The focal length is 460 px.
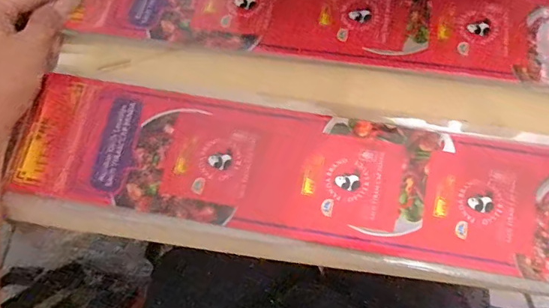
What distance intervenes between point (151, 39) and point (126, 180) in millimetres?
129

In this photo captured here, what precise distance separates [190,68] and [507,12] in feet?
0.945

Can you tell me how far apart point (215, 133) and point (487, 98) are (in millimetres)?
234

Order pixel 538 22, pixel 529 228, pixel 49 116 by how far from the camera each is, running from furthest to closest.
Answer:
1. pixel 49 116
2. pixel 538 22
3. pixel 529 228

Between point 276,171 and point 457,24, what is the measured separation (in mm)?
207

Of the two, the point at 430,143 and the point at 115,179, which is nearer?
the point at 430,143

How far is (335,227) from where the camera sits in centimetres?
36.5

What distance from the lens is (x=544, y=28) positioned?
370mm

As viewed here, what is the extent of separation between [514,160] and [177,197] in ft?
0.903

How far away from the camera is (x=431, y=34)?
0.389 m

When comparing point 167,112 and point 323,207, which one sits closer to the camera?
point 323,207

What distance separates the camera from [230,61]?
16.41 inches

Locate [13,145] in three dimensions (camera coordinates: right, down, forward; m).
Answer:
(-0.216, -0.008, 0.425)

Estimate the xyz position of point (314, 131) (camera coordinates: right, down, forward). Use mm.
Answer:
(34, -19, 384)

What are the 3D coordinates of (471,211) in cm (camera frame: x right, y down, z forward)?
(15.6, 4.6, 34.7)

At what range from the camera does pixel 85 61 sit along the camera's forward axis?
0.439 metres

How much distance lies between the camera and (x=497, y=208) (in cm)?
34.2

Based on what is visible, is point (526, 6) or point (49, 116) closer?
point (526, 6)

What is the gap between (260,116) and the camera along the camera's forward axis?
1.310 ft

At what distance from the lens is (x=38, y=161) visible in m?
0.421

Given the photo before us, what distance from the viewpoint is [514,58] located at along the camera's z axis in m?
0.367

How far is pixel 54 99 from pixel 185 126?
0.117 meters

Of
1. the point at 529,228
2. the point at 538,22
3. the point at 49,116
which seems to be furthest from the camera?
the point at 49,116
